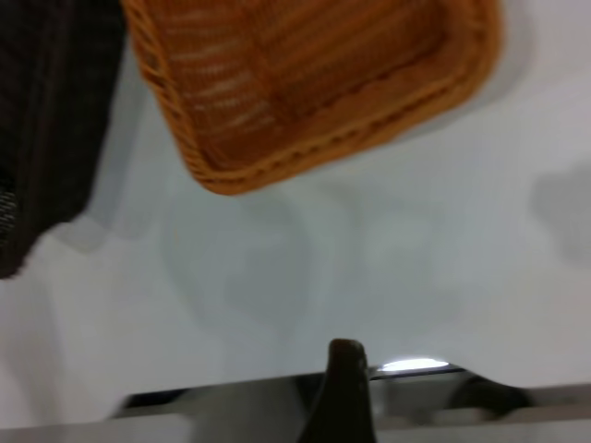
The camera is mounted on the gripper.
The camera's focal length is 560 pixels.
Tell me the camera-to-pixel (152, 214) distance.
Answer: 476mm
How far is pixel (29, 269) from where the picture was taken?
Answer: 569mm
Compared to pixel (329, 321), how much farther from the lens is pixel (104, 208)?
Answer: 84mm
